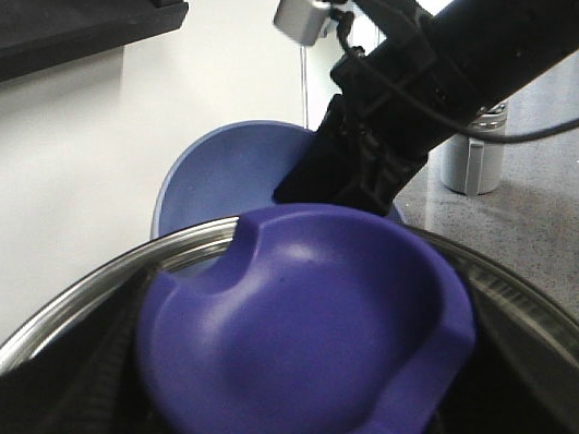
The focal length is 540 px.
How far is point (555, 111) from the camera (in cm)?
111.7
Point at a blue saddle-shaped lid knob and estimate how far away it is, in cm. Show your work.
Pixel: (328, 325)
Endpoints: (140, 318), (472, 318)
Apparent size = 472 - 140 = 332 px
True size: about 5.6 cm
Distance = focal length * true size / apparent size = 540 * 5.6 / 332 = 9.1 cm
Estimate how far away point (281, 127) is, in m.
0.311
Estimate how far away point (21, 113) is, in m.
0.415
